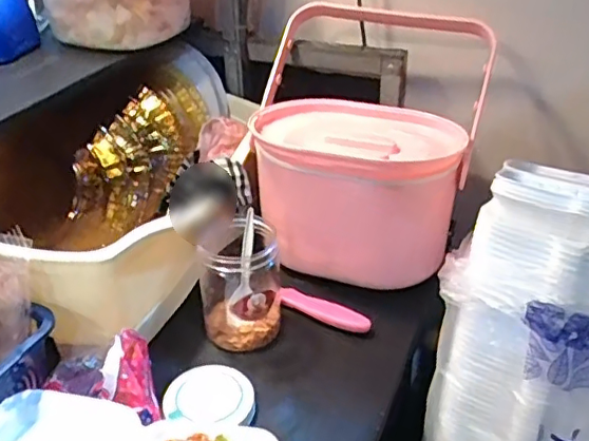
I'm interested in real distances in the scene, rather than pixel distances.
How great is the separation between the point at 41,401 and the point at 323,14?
22.98 inches

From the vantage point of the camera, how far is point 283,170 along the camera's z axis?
72.7cm

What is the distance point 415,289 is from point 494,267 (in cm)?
19.6

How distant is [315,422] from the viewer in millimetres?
611

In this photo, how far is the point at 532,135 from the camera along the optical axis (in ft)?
2.787

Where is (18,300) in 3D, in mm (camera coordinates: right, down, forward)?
(-267, 77, 604)

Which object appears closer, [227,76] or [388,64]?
[388,64]

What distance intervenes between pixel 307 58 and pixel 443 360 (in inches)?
17.77

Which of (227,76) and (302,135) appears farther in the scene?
(227,76)

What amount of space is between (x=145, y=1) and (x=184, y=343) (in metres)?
0.416

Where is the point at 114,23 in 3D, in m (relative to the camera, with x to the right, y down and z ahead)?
(-0.215, -0.235, 0.745)

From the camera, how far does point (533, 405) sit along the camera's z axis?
23.23 inches

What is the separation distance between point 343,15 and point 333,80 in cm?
9.0

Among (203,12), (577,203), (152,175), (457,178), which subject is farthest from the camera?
(203,12)

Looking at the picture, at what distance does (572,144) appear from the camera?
0.849 meters

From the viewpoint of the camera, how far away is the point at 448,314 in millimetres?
621

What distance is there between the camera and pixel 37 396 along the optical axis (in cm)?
58.6

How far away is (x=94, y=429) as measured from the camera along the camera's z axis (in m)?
0.566

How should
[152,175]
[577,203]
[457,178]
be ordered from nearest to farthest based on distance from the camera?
[577,203] → [457,178] → [152,175]

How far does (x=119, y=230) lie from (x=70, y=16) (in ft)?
0.903

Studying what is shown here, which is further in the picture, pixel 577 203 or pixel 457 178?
pixel 457 178

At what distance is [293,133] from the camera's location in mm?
769

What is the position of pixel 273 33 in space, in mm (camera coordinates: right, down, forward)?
(-31, -278, 926)
